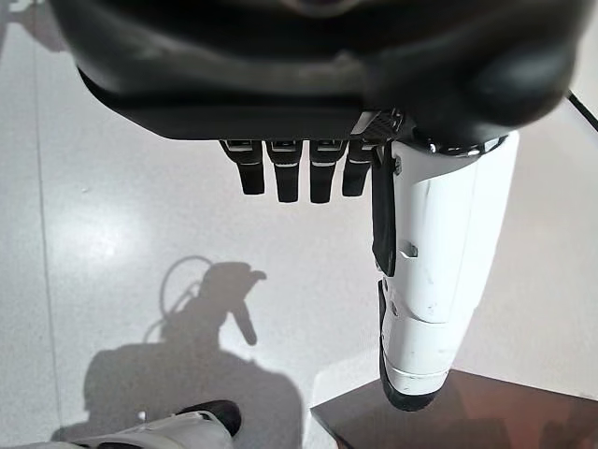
> I want to know how far pixel <555, 284> is from the camera. [centimetres]
80.9 centimetres
> What is the true 3D distance from pixel <557, 127> to pixel <555, 284>? [centimetres]
81.0 centimetres
> Could you estimate how far pixel <361, 224> is from the camera? [centimetres]
68.2 centimetres
> i need the depth for pixel <246, 279>
[centimetres]
54.1 centimetres
> Along the viewing direction, how far away is pixel <557, 127>? [centimetres]
126.2 centimetres
